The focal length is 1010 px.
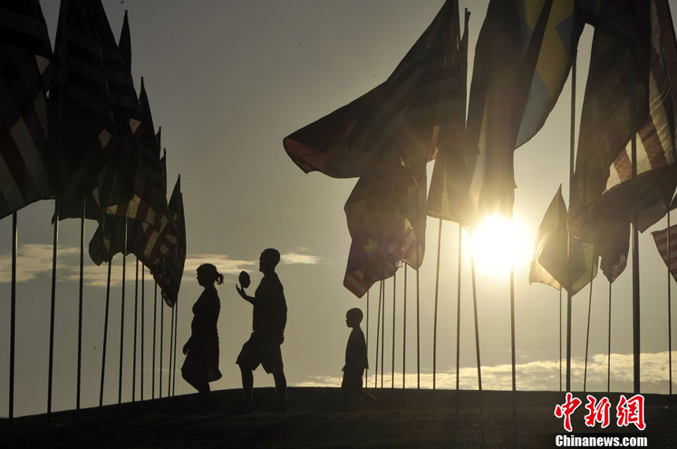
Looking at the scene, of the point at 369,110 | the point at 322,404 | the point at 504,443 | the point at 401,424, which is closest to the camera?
the point at 504,443

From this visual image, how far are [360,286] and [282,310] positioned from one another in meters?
8.92

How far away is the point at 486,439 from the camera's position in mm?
12852

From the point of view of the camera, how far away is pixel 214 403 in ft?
65.3

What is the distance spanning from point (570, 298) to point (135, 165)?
800 cm

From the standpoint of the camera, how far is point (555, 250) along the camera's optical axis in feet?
98.3

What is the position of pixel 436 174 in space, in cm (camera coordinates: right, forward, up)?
(182, 1867, 93)

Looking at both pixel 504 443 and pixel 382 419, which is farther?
pixel 382 419

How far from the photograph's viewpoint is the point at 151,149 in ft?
64.4

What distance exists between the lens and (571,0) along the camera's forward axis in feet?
45.2

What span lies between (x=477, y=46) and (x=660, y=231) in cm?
2018

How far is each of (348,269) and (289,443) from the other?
13.6m

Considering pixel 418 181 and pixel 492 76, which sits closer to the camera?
pixel 492 76

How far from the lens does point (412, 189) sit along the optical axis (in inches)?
789

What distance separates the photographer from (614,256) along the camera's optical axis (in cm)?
2108

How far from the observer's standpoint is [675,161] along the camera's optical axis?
14.0m

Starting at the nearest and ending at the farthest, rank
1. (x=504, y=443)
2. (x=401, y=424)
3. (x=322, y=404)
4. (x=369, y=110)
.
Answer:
(x=504, y=443) → (x=401, y=424) → (x=369, y=110) → (x=322, y=404)

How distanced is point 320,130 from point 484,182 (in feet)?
15.8

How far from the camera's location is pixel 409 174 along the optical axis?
697 inches

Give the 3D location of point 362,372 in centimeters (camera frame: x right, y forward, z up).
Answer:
(49, 2039, -300)

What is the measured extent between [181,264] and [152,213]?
8303 mm

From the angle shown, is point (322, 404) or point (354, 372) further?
point (322, 404)

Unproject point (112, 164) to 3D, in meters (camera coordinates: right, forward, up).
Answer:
(-3.80, 16.89, 1.01)
